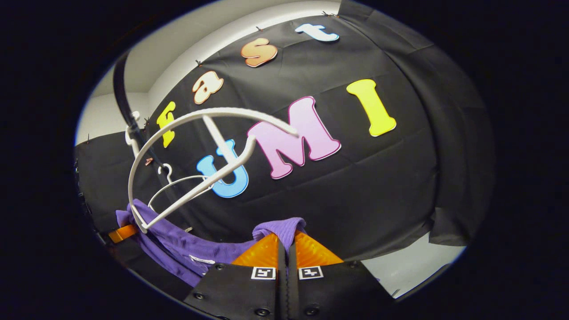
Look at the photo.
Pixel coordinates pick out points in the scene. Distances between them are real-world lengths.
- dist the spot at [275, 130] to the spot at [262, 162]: 167 millimetres
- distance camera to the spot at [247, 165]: 649 millimetres
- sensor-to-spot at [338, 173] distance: 574 millimetres
